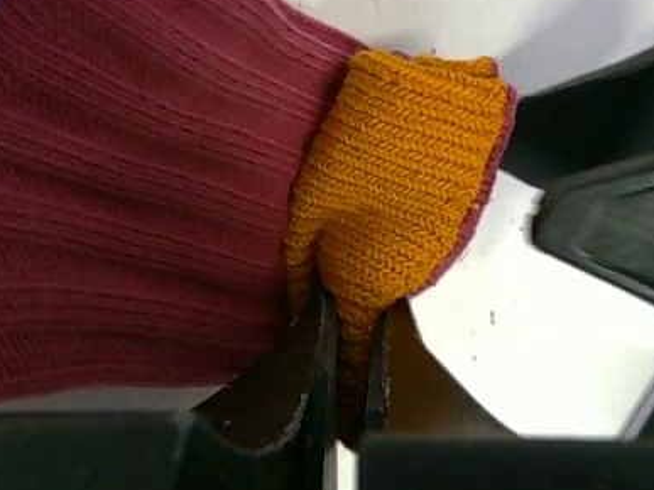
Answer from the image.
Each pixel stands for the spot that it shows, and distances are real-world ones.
Straight-line distance, pixel <188, 247> to pixel <428, 210>: 4.6 cm.
Given pixel <156, 43> and pixel <634, 357>, the farther one from the lens is pixel <634, 357>.
From the lens, pixel <274, 48> is about 12.5 cm away.
